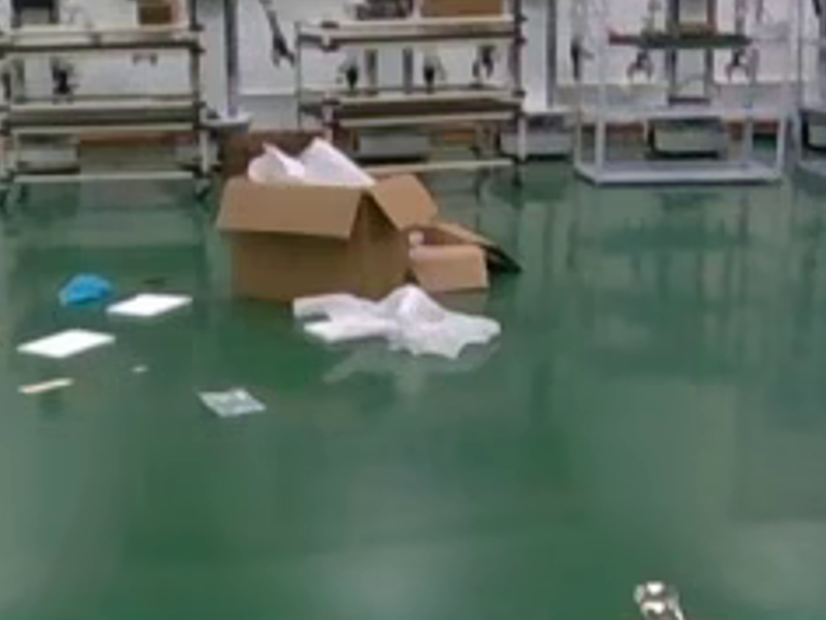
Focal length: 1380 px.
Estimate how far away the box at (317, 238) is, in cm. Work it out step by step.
Actual span ≈ 57.5 cm
Edges: (229, 240), (408, 236)
Span in the image = √((408 - 229)² + (240 - 236)²) = 179 px
Depth = focal length · actual span / span in the image = 1380 · 57.5 / 179 = 443.3 cm
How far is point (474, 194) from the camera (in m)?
5.830
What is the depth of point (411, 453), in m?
3.142
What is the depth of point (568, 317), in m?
4.179
